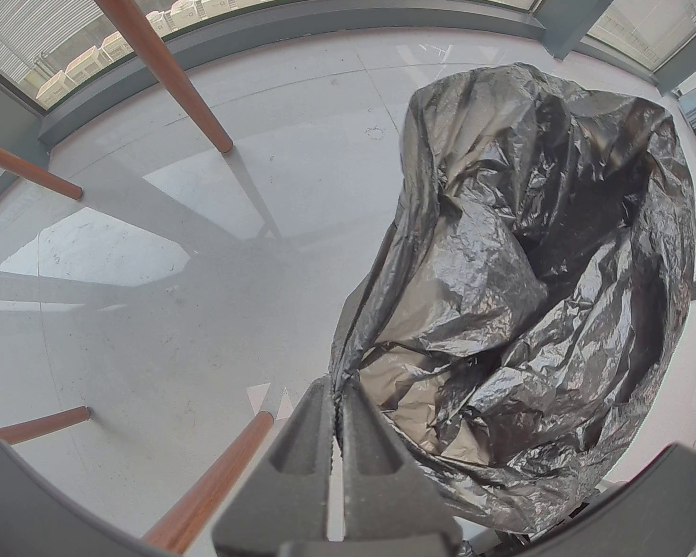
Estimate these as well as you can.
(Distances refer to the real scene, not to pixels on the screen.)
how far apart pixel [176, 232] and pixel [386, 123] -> Roughly 38.8 cm.
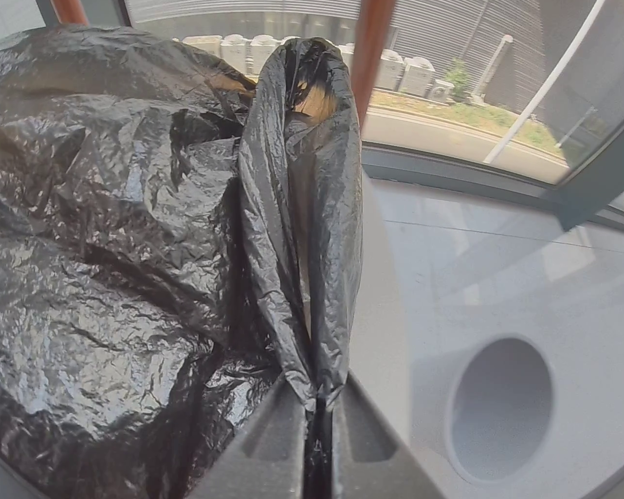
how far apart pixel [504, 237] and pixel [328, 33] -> Roughly 75.1 cm.
